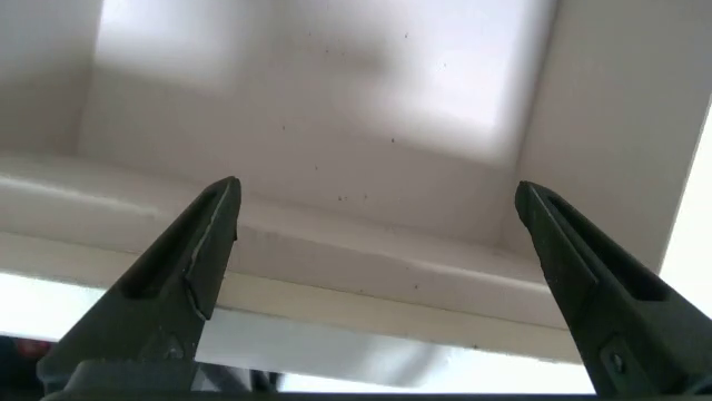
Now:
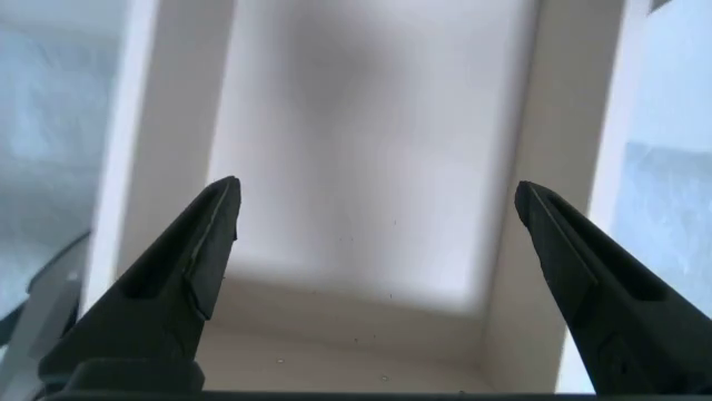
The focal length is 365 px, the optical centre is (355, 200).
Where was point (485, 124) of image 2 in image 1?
[482, 118]
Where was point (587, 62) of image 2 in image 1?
[658, 46]
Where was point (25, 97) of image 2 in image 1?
out of view
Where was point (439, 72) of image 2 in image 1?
[430, 41]
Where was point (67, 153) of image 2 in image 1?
out of view
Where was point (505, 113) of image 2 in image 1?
[508, 105]
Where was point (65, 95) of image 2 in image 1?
out of view
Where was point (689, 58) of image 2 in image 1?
out of view
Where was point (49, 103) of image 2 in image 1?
out of view
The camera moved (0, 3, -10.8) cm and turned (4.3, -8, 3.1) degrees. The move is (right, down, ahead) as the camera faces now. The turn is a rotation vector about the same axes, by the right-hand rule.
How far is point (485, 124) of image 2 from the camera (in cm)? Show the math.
Match in image 1: (482, 118)
Lens distortion: small
Without the rotation = (482, 118) rotated by (-4.3, 8, -3.1) degrees = (536, 134)
Disparity in x = 536 - 485 = 51 px
Pixels from centre = 536 - 355 = 181 px
Depth = (focal length * move right - pixels from centre * move ahead) / disparity = (365 * 0 - 181 * (-10.8)) / 51 = (0 - (-1954.8)) / 51 = 1954.8 / 51 = 38.3 cm
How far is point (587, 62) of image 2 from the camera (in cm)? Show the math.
Match in image 1: (658, 46)
Lens distortion: small
Without the rotation = (658, 46) rotated by (-4.3, 8, -3.1) degrees = (734, 40)
Disparity in x = 734 - 587 = 147 px
Pixels from centre = 734 - 355 = 379 px
Depth = (focal length * move right - pixels from centre * move ahead) / disparity = (365 * 0 - 379 * (-10.8)) / 147 = (0 - (-4093.2)) / 147 = 4093.2 / 147 = 27.8 cm
